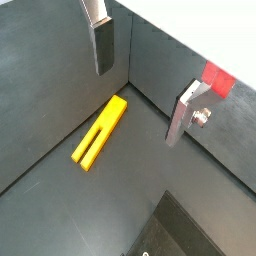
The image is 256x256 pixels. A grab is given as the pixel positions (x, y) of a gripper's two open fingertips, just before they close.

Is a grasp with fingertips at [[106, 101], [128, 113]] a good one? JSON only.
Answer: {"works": false, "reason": "off_balance"}

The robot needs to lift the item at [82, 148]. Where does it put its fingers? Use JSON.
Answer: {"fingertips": [[91, 123], [113, 139]]}

